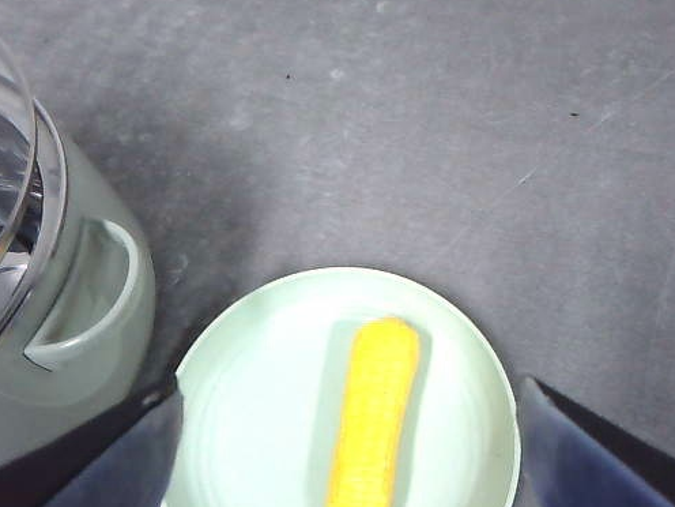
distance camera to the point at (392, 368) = 13.2 inches
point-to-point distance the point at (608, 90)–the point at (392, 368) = 11.3 inches
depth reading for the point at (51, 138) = 12.2 inches
